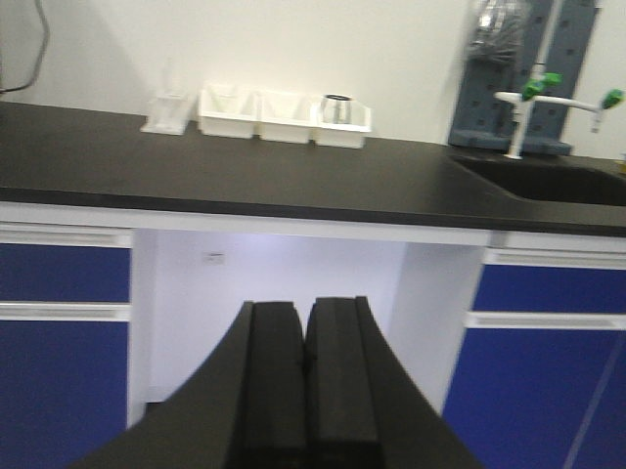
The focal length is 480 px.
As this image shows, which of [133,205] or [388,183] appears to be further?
[388,183]

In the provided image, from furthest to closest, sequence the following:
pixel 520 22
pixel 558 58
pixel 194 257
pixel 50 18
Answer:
pixel 558 58 > pixel 520 22 > pixel 50 18 > pixel 194 257

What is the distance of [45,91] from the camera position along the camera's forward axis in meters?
1.405

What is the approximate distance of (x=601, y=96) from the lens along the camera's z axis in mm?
1641

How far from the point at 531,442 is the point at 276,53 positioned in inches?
48.69

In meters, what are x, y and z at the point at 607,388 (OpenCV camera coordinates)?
(0.715, 0.410, 1.133)

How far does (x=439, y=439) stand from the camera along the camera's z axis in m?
0.072

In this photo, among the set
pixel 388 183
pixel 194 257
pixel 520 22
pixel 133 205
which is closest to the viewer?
pixel 133 205

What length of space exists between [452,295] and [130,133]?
0.858 metres

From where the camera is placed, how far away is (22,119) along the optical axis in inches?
47.73

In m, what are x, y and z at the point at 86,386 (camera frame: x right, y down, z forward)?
(-0.405, 0.327, 0.916)

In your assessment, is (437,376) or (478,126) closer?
(437,376)

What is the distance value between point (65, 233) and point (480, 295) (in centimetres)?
78.9

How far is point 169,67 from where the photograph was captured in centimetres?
141.3

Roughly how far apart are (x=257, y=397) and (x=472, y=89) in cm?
161.4

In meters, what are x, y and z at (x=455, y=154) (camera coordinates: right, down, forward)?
(0.458, -0.174, 1.443)

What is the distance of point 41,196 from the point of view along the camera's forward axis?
30.39 inches

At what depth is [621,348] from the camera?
3.581ft

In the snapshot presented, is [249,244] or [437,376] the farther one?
[249,244]

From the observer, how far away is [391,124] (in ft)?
5.193

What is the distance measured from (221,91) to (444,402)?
3.415 feet

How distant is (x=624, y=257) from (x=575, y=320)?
0.544 ft

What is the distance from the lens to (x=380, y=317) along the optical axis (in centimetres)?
138.5
